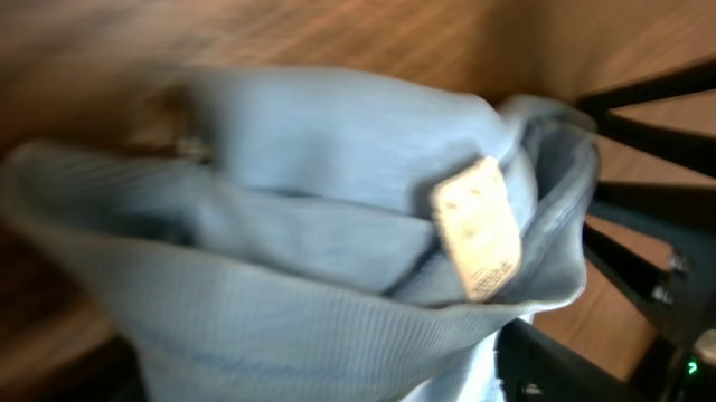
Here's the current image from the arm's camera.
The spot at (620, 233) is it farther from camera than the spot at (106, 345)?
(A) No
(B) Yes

B

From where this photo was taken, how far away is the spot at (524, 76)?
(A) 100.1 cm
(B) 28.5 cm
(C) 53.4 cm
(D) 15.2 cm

D

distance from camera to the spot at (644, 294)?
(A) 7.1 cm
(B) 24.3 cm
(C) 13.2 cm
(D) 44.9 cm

C

